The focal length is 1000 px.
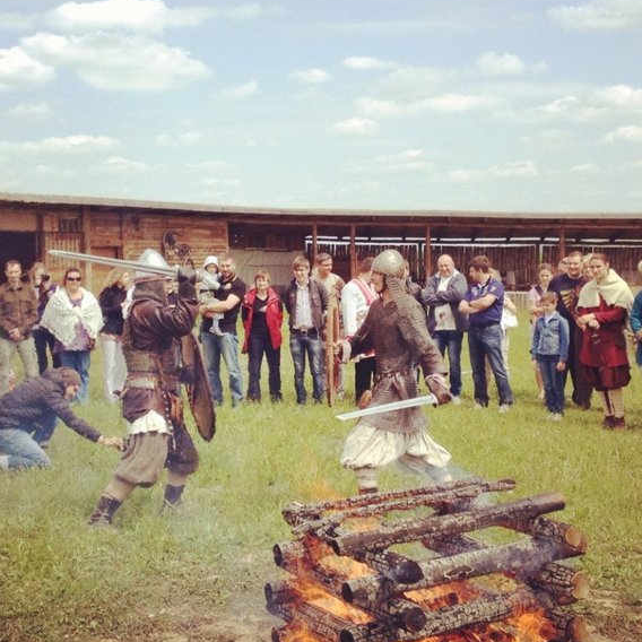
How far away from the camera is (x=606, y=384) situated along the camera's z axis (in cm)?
1147

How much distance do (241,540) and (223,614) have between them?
47.4 inches

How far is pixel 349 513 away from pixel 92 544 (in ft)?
8.81

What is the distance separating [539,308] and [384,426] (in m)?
5.99

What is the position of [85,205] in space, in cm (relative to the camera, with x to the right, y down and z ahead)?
(-547, -269, 2303)

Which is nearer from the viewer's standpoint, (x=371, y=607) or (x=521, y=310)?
(x=371, y=607)

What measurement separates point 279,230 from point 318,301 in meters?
15.9

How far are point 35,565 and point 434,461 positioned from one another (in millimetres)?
2831

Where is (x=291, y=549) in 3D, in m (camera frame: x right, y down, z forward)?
(-0.15, 1.13, 4.97)

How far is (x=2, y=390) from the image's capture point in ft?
43.2

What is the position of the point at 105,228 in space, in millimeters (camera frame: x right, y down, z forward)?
(-5204, -2226, 23993)

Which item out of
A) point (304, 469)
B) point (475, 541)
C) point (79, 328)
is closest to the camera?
point (475, 541)

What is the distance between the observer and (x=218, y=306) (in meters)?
12.1

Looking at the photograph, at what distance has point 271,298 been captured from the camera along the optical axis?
42.1ft

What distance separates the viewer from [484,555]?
4.71 meters

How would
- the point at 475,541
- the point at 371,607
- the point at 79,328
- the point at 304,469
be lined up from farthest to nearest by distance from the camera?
1. the point at 79,328
2. the point at 304,469
3. the point at 475,541
4. the point at 371,607

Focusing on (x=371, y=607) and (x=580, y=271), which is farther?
(x=580, y=271)

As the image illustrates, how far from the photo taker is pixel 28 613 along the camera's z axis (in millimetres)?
5884

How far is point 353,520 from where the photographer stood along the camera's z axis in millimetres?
5389

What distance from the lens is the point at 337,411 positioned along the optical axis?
39.5 feet

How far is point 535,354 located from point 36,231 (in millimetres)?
14556

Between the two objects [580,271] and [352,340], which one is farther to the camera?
[580,271]

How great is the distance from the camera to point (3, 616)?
19.2 ft
